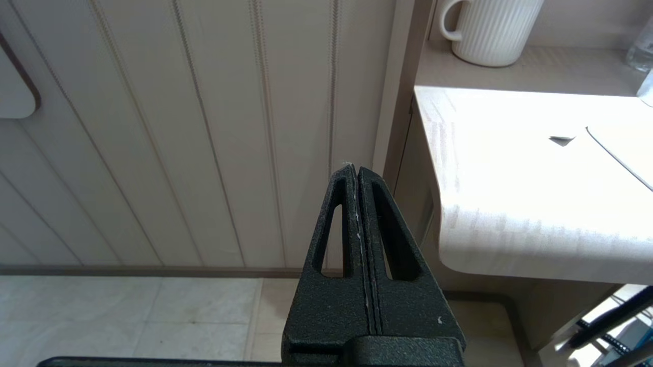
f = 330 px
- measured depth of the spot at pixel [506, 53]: 43cm
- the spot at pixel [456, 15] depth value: 45cm
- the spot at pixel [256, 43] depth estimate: 45cm
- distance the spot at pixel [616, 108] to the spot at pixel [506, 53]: 15cm
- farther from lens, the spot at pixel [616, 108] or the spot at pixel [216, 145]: The spot at pixel [216, 145]
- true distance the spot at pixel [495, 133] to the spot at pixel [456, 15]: 24cm
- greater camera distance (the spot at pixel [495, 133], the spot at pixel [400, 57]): The spot at pixel [400, 57]
